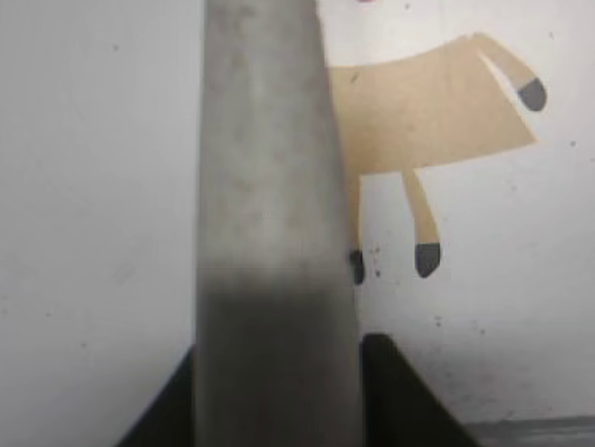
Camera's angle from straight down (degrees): 11°
